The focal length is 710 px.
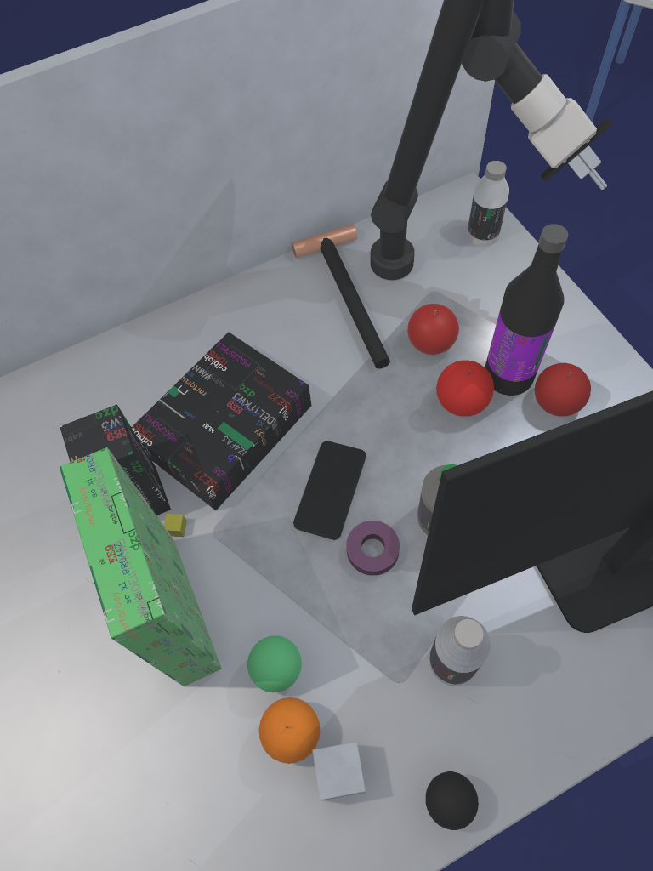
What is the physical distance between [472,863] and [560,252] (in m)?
1.237

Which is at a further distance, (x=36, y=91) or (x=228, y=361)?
(x=228, y=361)

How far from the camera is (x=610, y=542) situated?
3.118ft

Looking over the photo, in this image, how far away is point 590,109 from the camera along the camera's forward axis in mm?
2326

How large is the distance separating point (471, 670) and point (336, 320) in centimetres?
59.5

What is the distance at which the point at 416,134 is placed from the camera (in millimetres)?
933

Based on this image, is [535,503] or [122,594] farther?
[122,594]

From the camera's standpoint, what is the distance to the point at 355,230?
1.209m

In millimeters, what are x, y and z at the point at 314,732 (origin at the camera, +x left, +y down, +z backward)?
(14, 343, -821)

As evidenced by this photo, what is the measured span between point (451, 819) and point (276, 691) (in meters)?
0.240

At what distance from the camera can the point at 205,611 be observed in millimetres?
945

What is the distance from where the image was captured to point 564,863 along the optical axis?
143.0 centimetres

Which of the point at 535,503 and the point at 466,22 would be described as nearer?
the point at 535,503

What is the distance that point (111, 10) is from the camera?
9.344 ft

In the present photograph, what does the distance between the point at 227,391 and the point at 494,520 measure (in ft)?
1.743

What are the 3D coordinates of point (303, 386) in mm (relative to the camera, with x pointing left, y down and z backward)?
(34, -71, -1028)

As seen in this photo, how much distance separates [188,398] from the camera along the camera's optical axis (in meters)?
1.028
